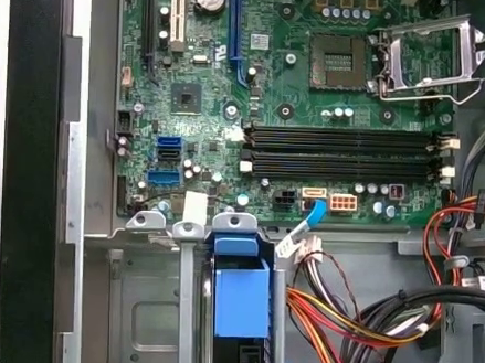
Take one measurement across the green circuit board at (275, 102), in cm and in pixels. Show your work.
Physical span ≈ 24.0 cm
Endpoints: (118, 102), (446, 102)
Span in pixels = 446 − 118 = 328 px
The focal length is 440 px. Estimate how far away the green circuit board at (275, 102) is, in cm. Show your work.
Distance = focal length × physical span ÷ span in pixels = 440 × 24.0 ÷ 328 = 32.2 cm
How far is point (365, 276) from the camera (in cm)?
32.7
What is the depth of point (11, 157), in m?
0.152
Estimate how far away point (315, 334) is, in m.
0.259
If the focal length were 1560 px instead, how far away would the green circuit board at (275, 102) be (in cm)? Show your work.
Distance = focal length × physical span ÷ span in pixels = 1560 × 24.0 ÷ 328 = 114.1 cm
